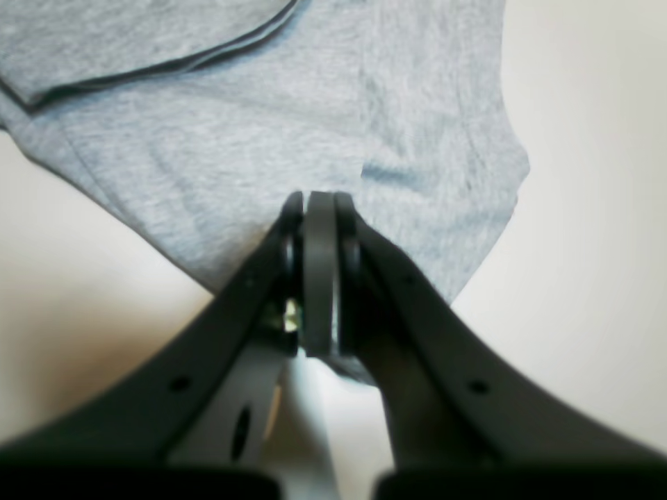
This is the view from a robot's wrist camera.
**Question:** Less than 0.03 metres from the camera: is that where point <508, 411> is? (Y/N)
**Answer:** N

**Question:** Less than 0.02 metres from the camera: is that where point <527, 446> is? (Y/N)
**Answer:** N

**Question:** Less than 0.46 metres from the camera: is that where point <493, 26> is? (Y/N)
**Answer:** Y

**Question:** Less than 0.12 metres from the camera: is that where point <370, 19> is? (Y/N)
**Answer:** N

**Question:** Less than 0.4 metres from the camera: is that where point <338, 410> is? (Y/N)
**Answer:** Y

